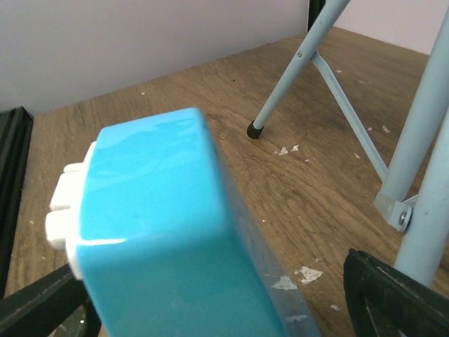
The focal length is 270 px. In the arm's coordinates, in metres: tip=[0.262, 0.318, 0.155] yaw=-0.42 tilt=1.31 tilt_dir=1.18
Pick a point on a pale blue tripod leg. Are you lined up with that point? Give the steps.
Pale blue tripod leg: at (318, 27)
Spot straight below the gripper: (227, 267)
Gap right in the image ≈ 0.074 m
Gap up in the image ≈ 0.180 m
Image right, in the arm's axes = (cos(yaw), sin(yaw)) = (cos(-0.42), sin(-0.42)) = (0.913, -0.408)
Image up, in the arm's axes = (-sin(yaw), cos(yaw)) = (0.408, 0.913)
Move = gap right × image right + gap up × image up = 0.074 × (0.913, -0.408) + 0.180 × (0.408, 0.913) = (0.141, 0.134) m
New position = tip + move = (0.262, 0.318) + (0.141, 0.134) = (0.403, 0.452) m
Length of the move = √(0.141² + 0.134²) = 0.195 m
Lined up (within 0.02 m)? 0.195 ≥ 0.02, so no
